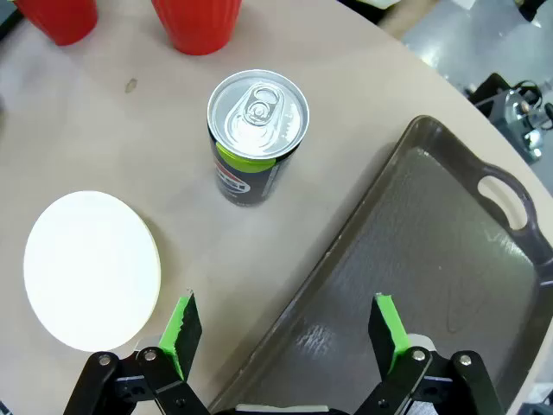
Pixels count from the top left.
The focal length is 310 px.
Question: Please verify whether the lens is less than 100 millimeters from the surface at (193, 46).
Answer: no

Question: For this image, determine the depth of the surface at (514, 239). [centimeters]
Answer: around 28.3 centimeters

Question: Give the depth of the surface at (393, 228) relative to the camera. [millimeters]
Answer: around 265 millimeters

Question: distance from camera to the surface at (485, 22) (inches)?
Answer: around 58.7 inches

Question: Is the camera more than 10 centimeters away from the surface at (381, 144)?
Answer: yes

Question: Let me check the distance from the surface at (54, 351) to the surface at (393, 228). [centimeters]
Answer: around 32.5 centimeters

